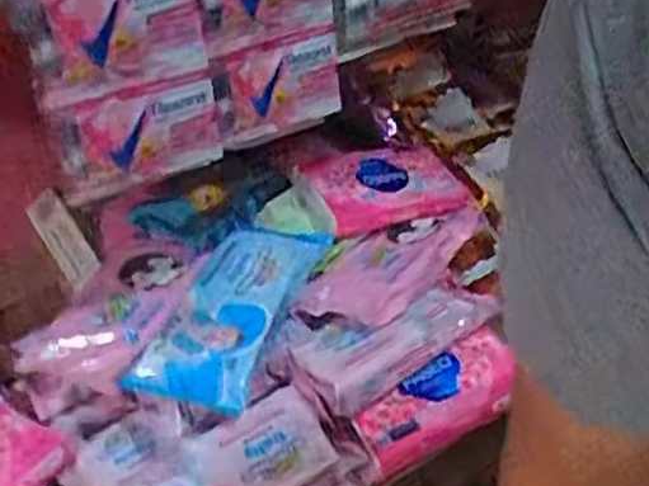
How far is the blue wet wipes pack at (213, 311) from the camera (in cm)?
69.5
